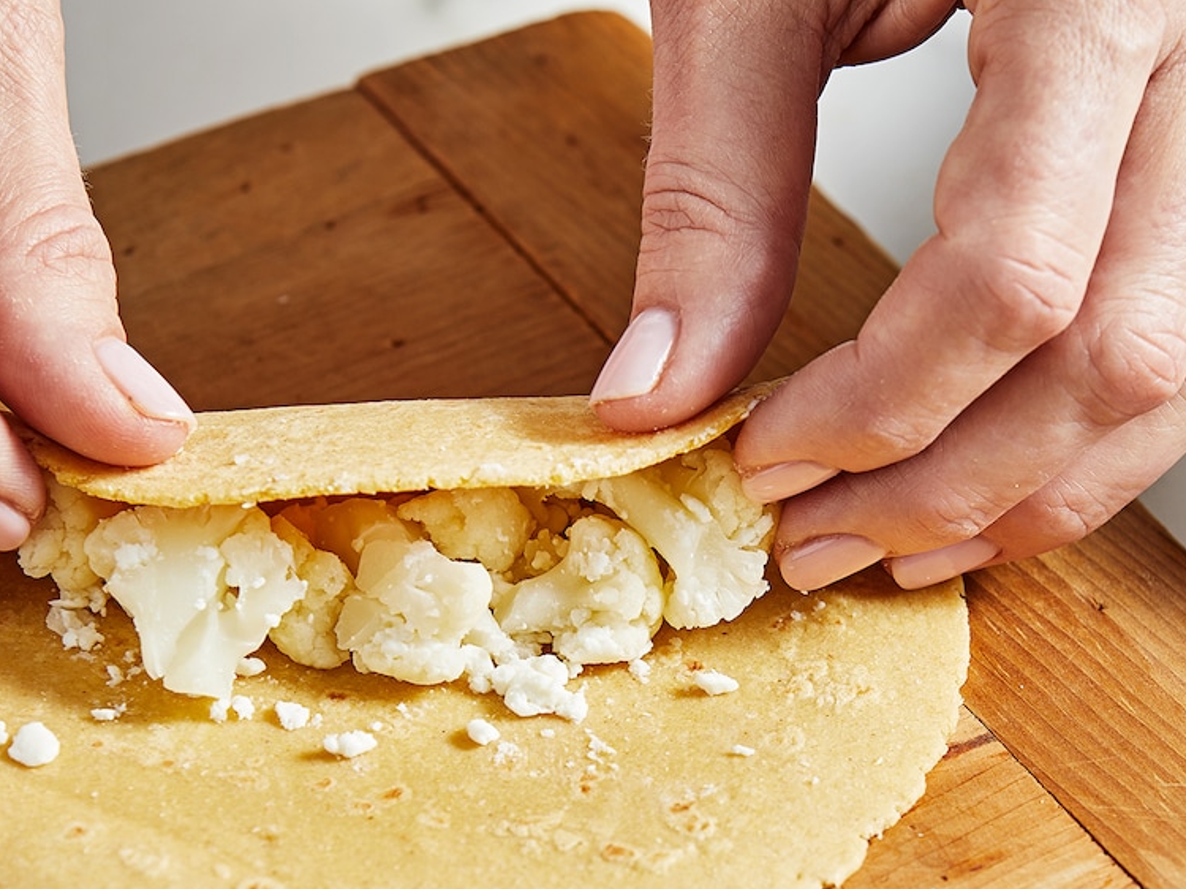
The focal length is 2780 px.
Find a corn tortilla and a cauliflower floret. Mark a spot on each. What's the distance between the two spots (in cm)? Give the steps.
Corn tortilla: at (418, 801), depth ≈ 37.0 cm
Cauliflower floret: at (195, 590), depth ≈ 37.5 cm
Difference in the image plane ≈ 4.2 cm
Depth difference = 37.5 - 37.0 = 0.5 cm
Straight-line distance = √(difference in the image plane² + depth difference²) = √(4.2² + 0.5²) = 4.2 cm
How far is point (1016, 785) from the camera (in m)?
0.381
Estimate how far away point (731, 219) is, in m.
0.380
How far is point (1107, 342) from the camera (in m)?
0.374
